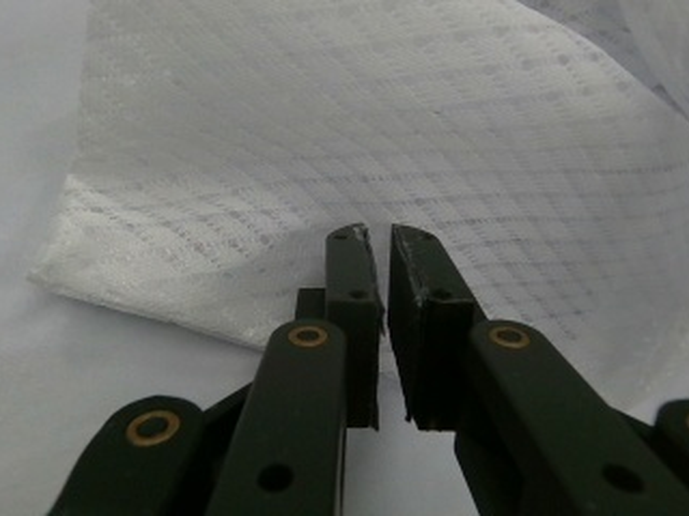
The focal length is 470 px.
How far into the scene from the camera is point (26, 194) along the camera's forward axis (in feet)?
0.377

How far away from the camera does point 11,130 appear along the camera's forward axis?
118 millimetres

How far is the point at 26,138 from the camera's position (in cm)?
11.9

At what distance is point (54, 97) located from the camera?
0.410 feet

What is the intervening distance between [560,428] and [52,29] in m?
0.158

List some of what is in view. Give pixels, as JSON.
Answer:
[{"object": "cloth", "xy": [392, 138]}]

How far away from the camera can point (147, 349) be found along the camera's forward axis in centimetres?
11.4

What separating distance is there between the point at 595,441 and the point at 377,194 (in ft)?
0.279

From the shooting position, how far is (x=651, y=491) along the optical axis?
4.6cm

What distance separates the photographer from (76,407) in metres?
0.103

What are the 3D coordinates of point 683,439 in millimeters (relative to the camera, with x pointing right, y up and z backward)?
(39, -21, -55)

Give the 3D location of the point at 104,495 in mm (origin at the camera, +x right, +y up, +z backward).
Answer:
(-25, -25, -47)

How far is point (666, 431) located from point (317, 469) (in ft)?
0.137

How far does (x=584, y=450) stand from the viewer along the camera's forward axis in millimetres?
51
